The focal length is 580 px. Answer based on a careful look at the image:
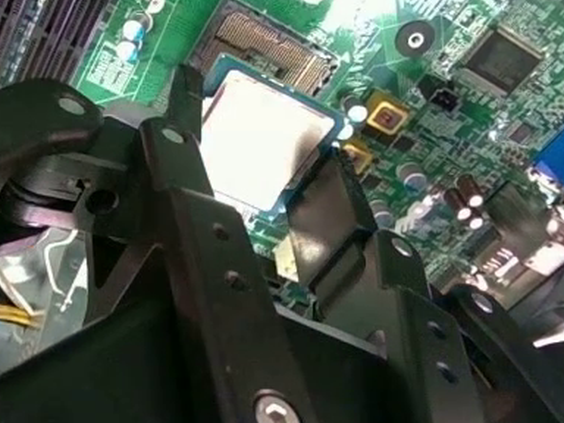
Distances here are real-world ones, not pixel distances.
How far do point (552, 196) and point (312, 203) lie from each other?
11.7cm

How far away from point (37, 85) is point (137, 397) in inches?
2.46

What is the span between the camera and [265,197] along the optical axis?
0.158m

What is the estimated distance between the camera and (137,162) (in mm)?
105

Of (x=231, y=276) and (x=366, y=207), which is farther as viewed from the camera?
(x=366, y=207)

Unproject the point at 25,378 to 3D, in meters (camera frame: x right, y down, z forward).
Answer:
(-0.027, 0.018, 0.060)

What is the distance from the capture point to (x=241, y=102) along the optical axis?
0.462 ft

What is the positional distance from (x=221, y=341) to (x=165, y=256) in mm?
20

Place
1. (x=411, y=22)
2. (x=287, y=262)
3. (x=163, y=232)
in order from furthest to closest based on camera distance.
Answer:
(x=287, y=262), (x=411, y=22), (x=163, y=232)

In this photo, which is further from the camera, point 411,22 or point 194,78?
point 411,22

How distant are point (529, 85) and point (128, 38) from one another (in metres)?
0.131

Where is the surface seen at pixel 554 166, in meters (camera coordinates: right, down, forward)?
(0.093, -0.016, 0.210)

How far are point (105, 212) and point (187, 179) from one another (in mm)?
21

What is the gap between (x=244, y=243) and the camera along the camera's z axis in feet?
0.290

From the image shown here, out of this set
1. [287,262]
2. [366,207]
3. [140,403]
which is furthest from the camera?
[287,262]

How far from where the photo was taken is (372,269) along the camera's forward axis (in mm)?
118

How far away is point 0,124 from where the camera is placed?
87 millimetres

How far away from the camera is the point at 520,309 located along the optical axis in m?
0.188

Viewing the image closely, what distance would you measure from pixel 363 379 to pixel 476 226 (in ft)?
0.491

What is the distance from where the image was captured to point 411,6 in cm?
17.7

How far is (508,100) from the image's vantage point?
0.662 ft

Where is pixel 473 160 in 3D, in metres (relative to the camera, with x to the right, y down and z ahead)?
(0.068, -0.018, 0.216)
